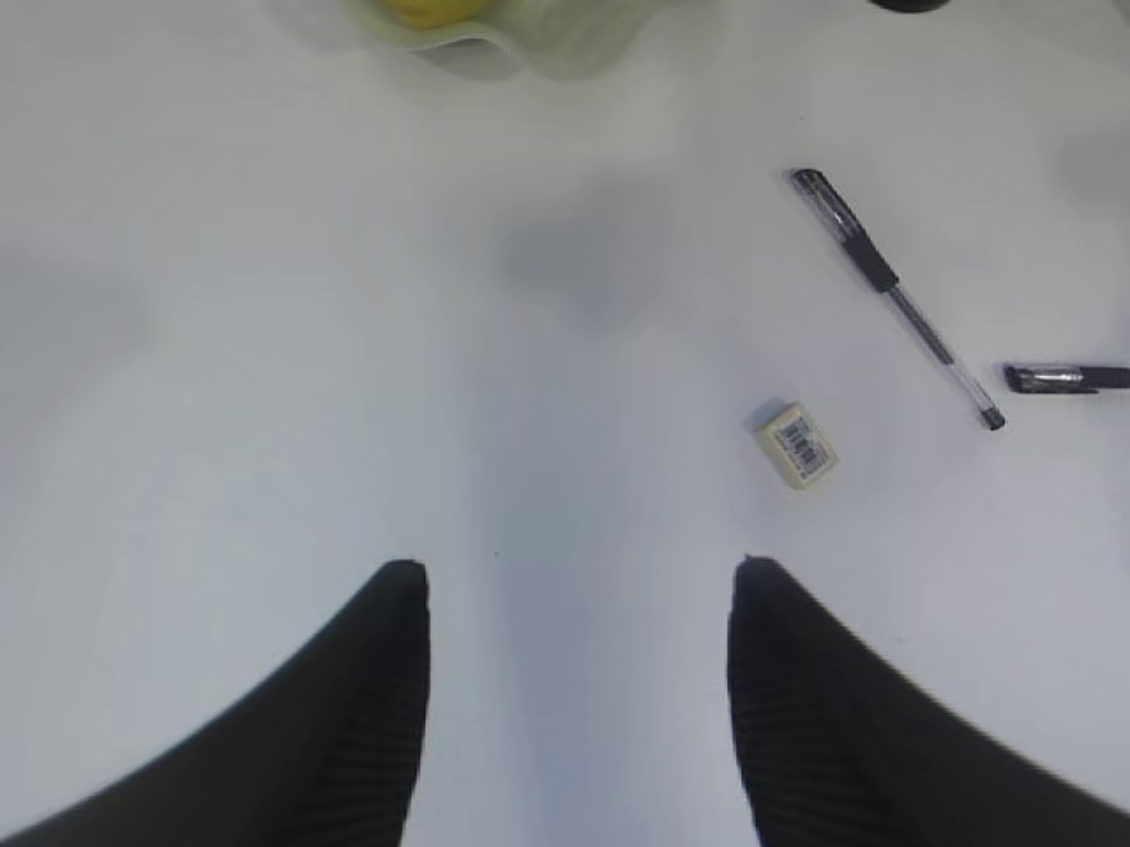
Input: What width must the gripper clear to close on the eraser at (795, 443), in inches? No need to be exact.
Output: The estimated width of the eraser at (795, 443) is 1 in.
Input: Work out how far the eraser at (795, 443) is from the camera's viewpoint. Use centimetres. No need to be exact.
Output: The camera is separated from the eraser at (795, 443) by 37 cm.
